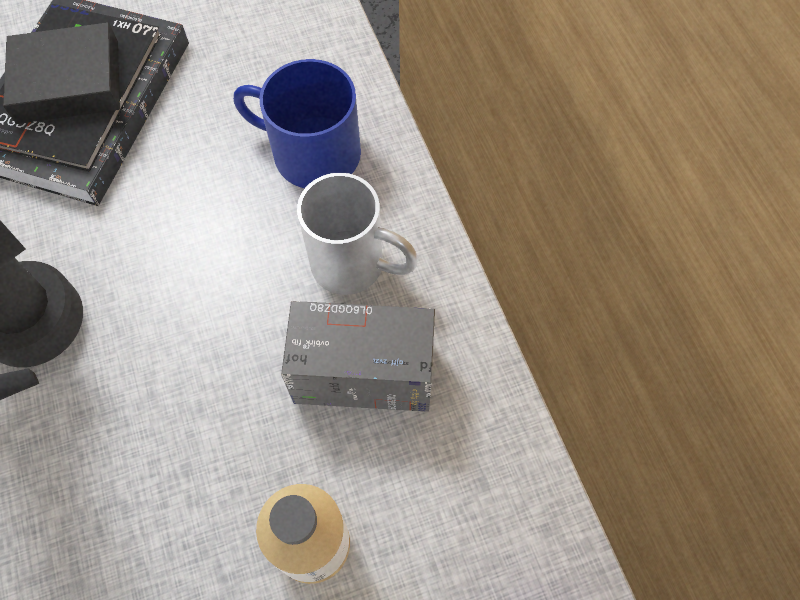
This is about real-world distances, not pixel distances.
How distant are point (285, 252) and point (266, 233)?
0.028 metres

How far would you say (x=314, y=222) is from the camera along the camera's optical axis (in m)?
0.700

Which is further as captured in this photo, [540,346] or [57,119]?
[540,346]

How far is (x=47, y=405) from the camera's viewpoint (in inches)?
26.71

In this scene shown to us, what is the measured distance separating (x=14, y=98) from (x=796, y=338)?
2.248ft

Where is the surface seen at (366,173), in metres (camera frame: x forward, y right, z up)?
(0.773, -0.032, 0.123)

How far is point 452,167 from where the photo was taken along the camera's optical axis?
126.1 cm

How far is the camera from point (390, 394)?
0.636 meters

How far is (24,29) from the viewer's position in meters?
0.853

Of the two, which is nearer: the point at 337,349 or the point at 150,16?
the point at 337,349

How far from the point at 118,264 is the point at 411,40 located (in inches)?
27.37

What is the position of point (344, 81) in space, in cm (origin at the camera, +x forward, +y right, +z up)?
(72.5, -5.0, 19.9)

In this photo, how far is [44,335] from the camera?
66.7cm

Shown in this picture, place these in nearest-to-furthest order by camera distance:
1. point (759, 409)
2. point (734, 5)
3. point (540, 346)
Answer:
point (734, 5) → point (759, 409) → point (540, 346)

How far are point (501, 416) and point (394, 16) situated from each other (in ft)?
4.267

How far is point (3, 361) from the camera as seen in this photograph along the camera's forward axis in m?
0.679

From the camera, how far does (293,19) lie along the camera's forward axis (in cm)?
85.6

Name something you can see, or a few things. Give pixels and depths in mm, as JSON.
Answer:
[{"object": "bottle", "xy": [303, 533], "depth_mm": 515}, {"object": "box", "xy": [359, 355], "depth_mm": 615}]
